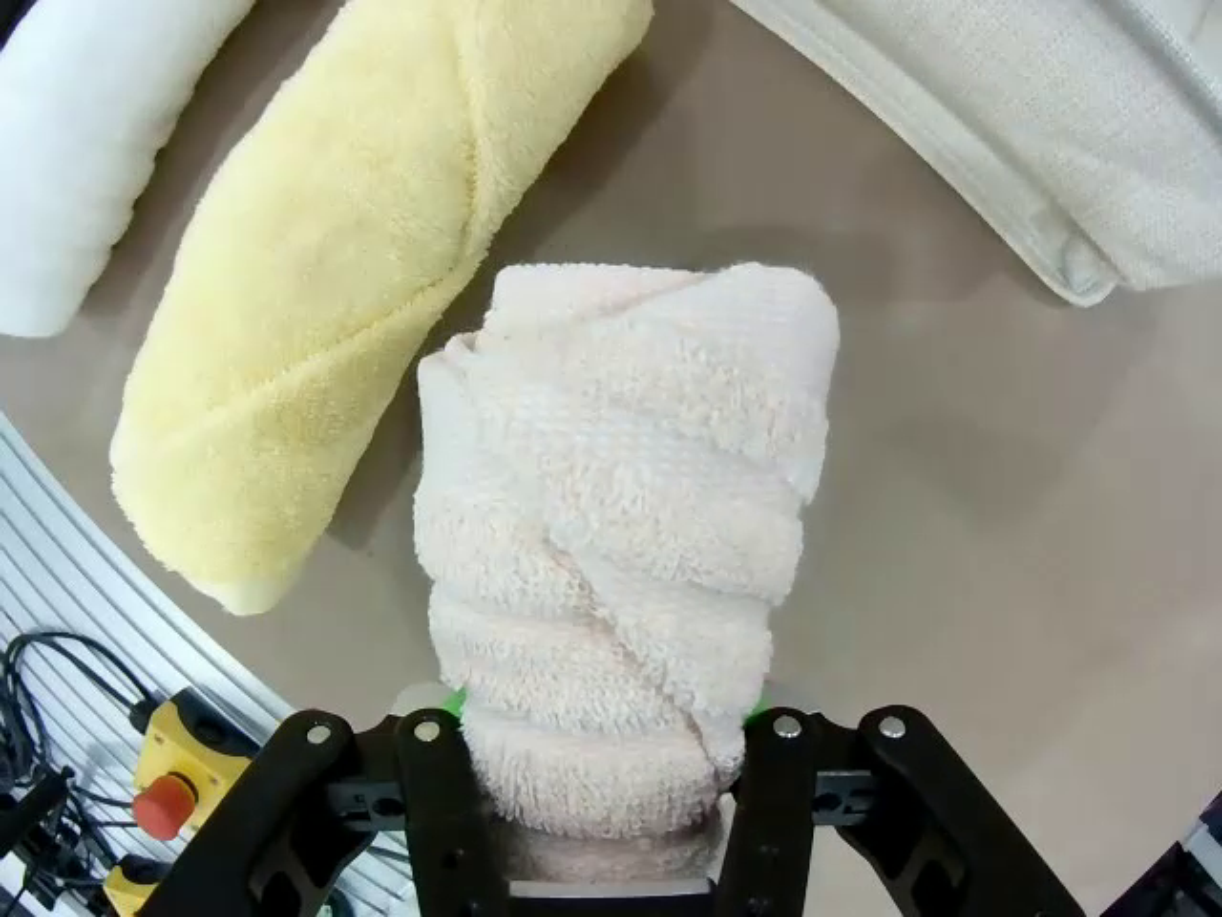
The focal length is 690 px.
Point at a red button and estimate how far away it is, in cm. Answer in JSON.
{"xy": [163, 810], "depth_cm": 34.0}
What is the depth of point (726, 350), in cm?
9.7
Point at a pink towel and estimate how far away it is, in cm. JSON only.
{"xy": [621, 518], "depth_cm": 9.7}
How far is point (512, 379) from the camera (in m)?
0.10
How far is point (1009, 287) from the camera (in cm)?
21.2
